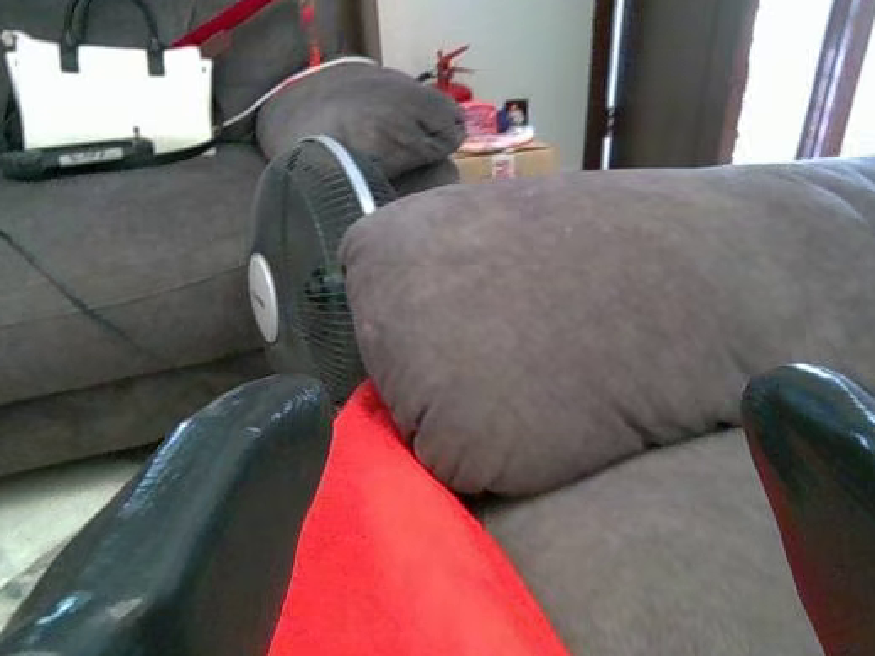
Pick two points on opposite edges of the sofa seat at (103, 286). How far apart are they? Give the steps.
Real span ≈ 30.1 cm
Opposite edges: (93, 174), (112, 379)
Apparent span = √((112 - 93)² + (379 - 174)²) = 206 px
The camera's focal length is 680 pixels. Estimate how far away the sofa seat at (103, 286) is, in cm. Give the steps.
Depth = focal length · real span / apparent span = 680 · 30.1 / 206 = 99.4 cm
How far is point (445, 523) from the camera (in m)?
0.40
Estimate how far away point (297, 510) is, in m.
0.09
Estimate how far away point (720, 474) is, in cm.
44.6
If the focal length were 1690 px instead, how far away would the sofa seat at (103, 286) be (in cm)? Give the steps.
Depth = focal length · real span / apparent span = 1690 · 30.1 / 206 = 246.9 cm
